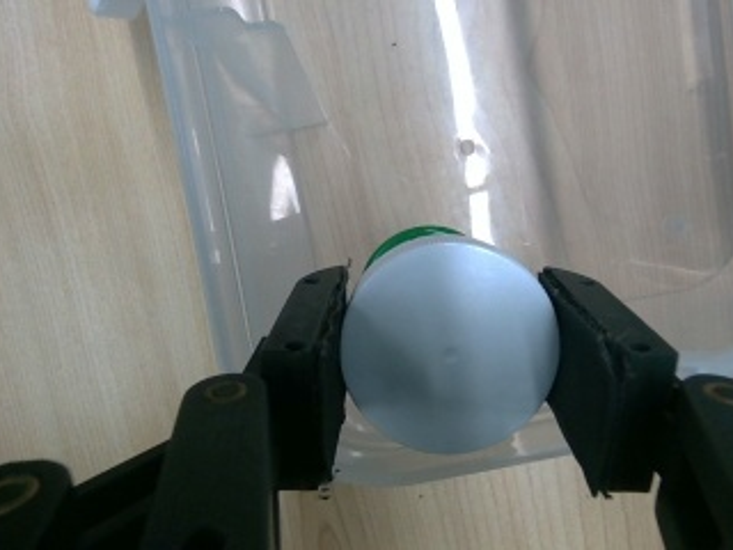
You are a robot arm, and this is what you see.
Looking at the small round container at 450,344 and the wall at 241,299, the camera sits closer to the small round container.
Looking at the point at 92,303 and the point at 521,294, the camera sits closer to the point at 521,294.
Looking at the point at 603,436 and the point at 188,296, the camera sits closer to the point at 603,436.
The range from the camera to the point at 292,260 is 0.202 m.
